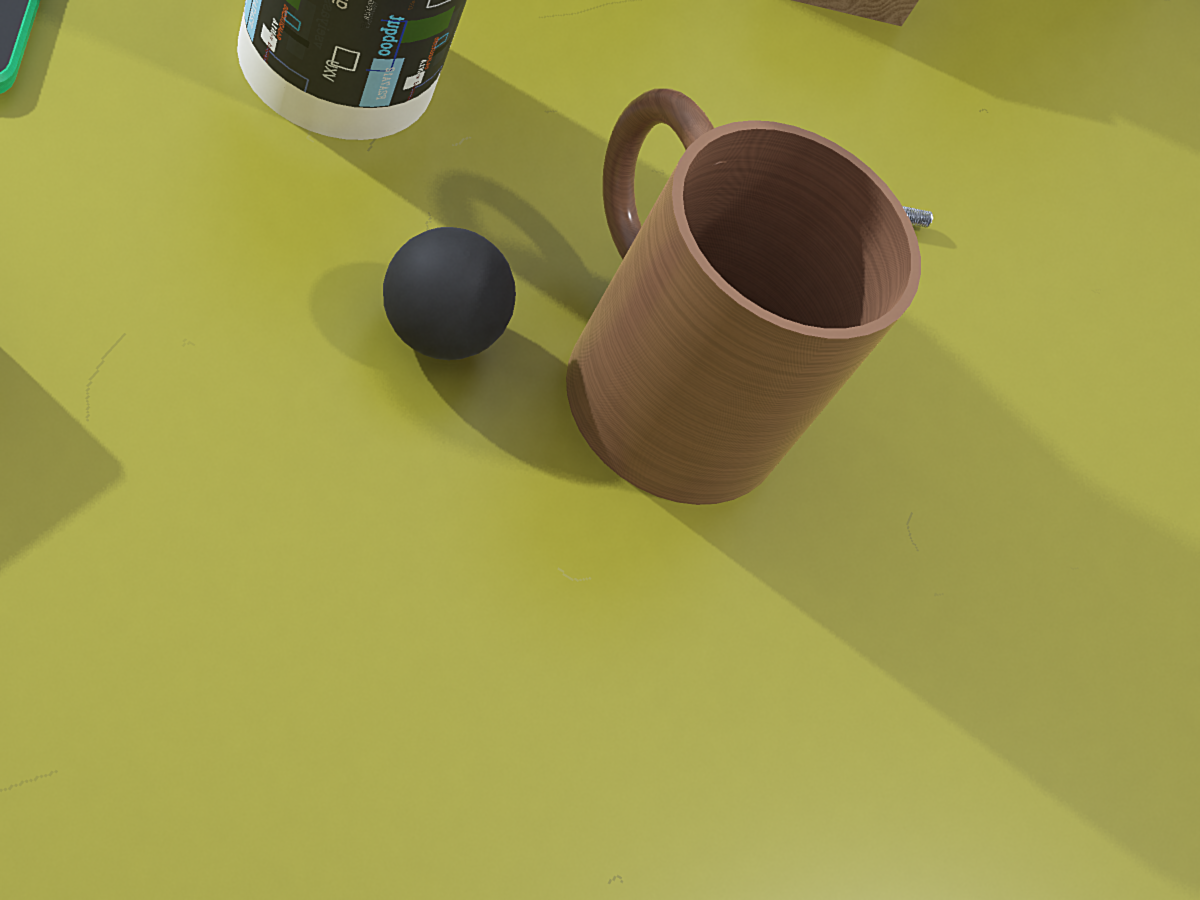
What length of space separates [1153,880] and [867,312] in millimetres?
184

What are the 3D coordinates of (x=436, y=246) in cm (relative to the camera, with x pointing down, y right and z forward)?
(-5.7, -4.6, 45.2)

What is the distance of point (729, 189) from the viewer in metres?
0.465

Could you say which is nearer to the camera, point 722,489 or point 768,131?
point 768,131

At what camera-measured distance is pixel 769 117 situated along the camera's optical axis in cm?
58.1

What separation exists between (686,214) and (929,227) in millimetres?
145

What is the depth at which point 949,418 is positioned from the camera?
534 mm

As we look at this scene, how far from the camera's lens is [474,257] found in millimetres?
452

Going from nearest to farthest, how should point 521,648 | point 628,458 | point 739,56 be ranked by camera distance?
point 521,648 < point 628,458 < point 739,56

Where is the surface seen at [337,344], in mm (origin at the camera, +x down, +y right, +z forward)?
(-31, -76, 469)

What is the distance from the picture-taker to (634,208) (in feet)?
1.628

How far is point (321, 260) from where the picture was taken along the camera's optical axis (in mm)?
482

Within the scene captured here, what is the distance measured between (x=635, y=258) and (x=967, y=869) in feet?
0.631

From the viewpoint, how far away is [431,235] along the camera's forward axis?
457 mm

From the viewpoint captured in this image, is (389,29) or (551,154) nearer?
(389,29)

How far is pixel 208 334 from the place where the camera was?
456mm

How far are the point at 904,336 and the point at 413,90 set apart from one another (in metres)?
0.182

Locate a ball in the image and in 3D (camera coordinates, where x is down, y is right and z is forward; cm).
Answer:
(449, 293), at (-4.3, -4.2, 44.8)
